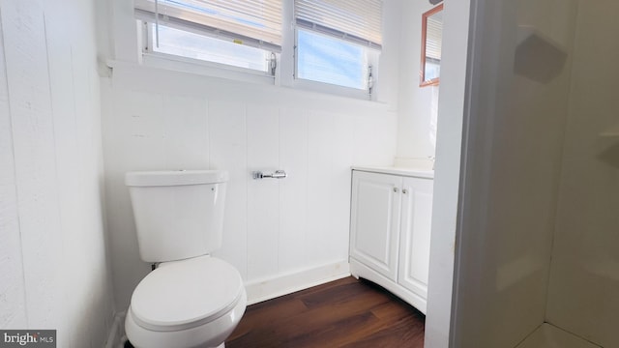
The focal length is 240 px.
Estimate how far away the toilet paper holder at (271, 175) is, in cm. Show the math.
Edges: (252, 174), (287, 174)
True size ≈ 20.4 cm
Size in pixels = 287 - 252 = 35 px
Depth = focal length * true size / size in pixels = 240 * 20.4 / 35 = 139.9 cm
